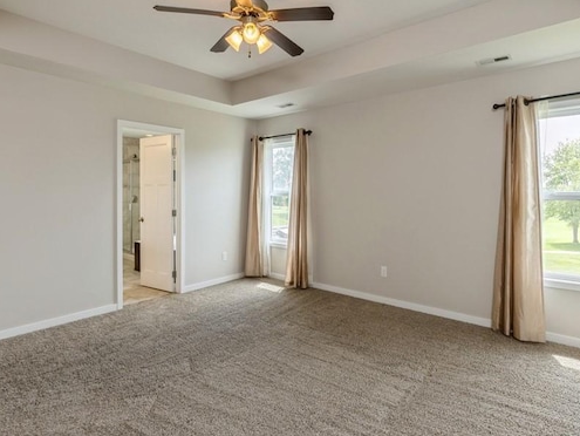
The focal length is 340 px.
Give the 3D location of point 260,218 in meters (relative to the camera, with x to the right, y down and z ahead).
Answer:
(-0.45, -0.01, 5.54)

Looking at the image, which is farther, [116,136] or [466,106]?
[116,136]

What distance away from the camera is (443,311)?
3.78m

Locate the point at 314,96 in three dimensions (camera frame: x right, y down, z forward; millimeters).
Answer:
(317, -1521, 4160)

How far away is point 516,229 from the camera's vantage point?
121 inches

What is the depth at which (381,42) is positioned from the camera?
10.2ft

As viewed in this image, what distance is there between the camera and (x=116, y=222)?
4.22 m

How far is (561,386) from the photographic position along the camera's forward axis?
238cm

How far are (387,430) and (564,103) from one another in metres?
3.12

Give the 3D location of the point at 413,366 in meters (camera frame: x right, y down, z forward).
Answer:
(0.99, 1.17, 2.75)

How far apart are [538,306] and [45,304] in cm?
479

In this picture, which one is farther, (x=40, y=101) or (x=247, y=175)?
(x=247, y=175)

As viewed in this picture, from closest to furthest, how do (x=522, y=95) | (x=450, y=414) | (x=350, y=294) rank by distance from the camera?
(x=450, y=414)
(x=522, y=95)
(x=350, y=294)

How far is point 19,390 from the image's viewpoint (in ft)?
8.54

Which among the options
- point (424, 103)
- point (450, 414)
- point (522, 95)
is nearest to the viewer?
point (450, 414)

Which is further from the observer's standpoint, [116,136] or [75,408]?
[116,136]

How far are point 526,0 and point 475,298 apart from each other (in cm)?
275

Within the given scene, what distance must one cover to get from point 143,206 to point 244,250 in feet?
5.44

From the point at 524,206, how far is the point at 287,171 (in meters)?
3.33

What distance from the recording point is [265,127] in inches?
217

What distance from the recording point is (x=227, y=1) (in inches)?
105

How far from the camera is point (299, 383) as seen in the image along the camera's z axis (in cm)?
257

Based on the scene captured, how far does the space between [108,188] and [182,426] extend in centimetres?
291
